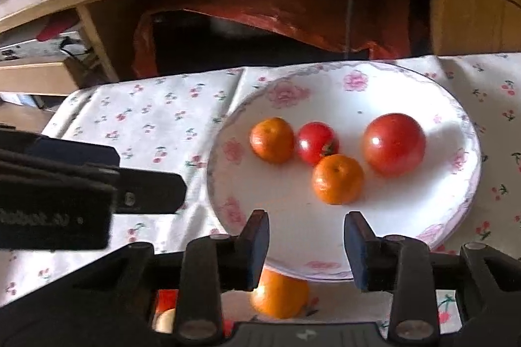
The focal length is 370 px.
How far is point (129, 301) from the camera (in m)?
0.06
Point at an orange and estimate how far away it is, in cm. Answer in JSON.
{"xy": [339, 178], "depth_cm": 22.3}
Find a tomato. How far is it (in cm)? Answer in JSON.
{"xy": [394, 140], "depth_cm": 22.1}
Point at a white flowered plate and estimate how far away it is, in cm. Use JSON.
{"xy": [424, 205], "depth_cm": 21.9}
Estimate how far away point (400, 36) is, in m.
0.43
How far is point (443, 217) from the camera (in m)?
0.20
